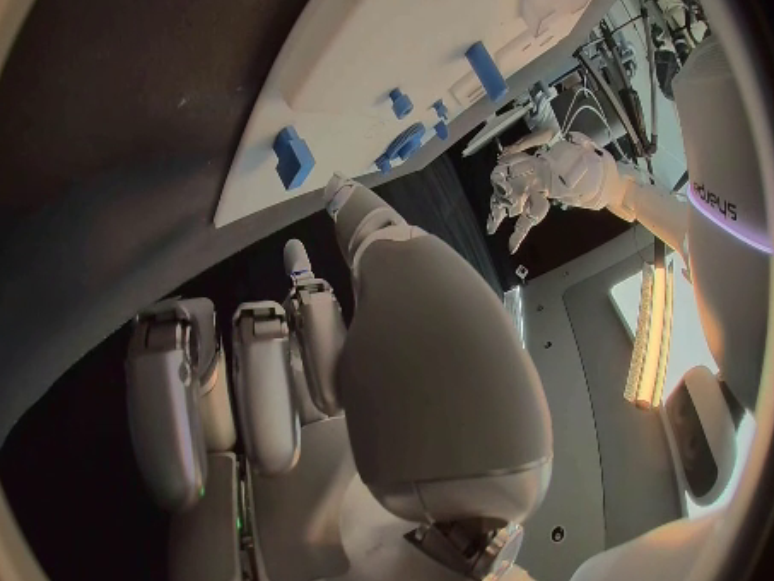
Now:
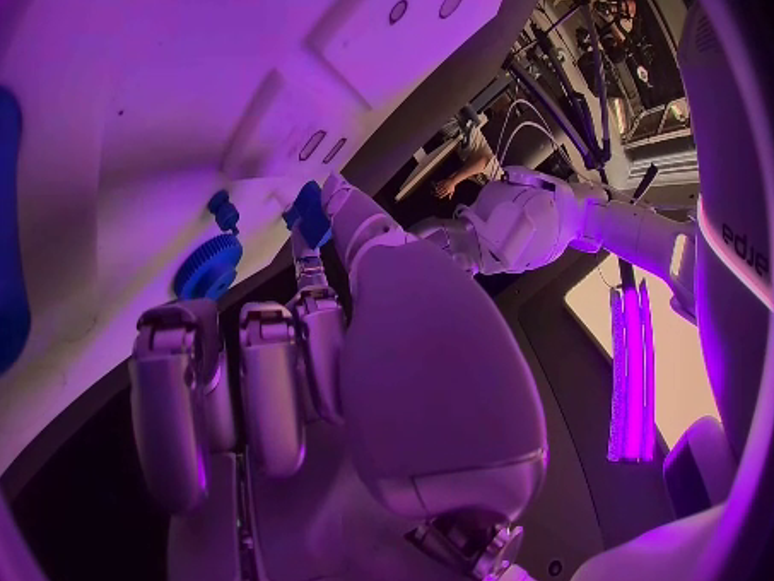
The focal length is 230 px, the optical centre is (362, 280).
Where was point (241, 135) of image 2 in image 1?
[462, 81]
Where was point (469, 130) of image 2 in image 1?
[538, 101]
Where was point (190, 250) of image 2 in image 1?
[410, 124]
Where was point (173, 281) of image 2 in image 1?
[391, 138]
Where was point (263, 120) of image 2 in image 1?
[472, 79]
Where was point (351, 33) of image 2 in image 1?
[506, 56]
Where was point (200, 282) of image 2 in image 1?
[406, 144]
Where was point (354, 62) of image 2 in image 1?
[501, 64]
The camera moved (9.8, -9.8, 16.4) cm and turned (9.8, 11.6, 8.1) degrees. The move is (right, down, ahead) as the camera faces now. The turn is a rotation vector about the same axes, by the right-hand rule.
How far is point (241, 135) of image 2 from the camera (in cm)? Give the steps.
In image 1: (462, 81)
Lens distortion: too large to triangulate
Depth ≈ 9.1 cm
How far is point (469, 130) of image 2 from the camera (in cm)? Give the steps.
In image 1: (538, 101)
Lens distortion: too large to triangulate
Depth ≈ 123.3 cm
